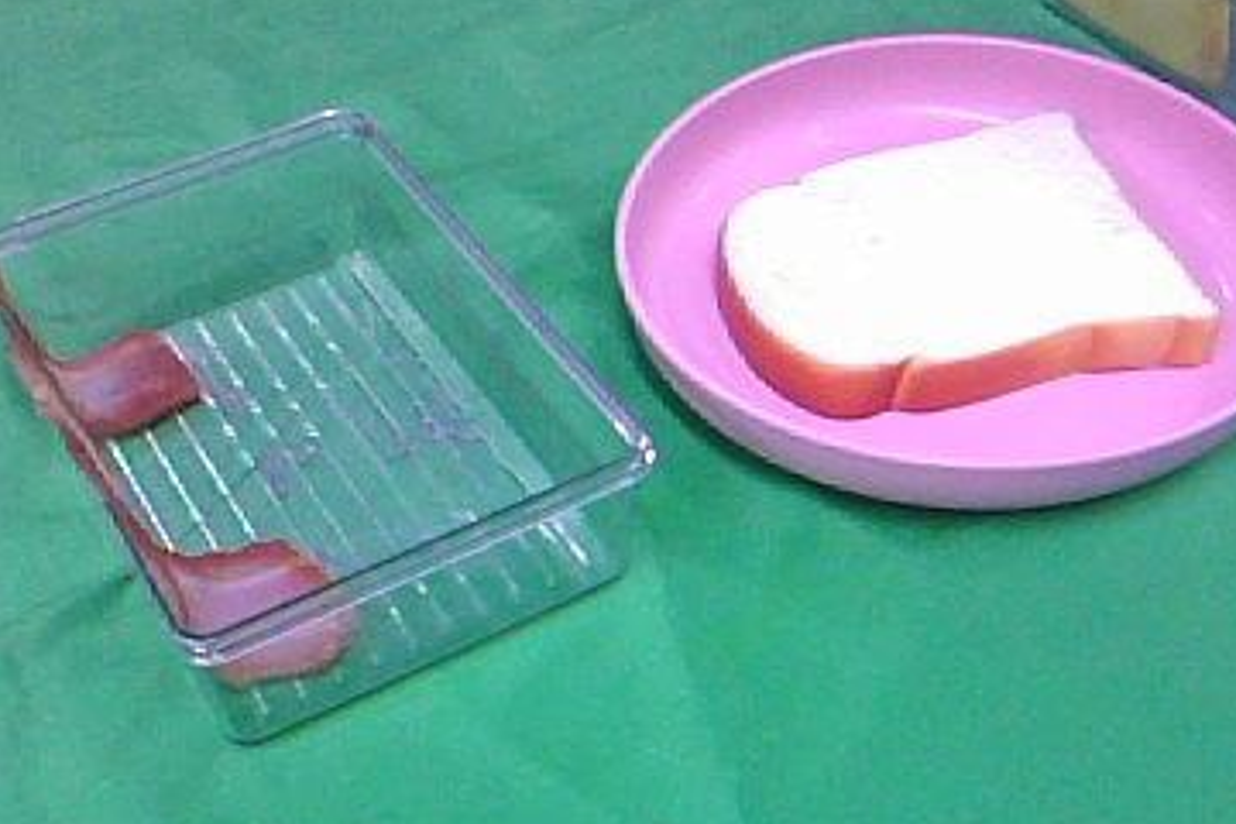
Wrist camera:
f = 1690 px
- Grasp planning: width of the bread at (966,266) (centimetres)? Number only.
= 13.2
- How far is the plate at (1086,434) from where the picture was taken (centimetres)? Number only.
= 49.8
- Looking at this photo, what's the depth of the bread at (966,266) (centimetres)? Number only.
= 51.4
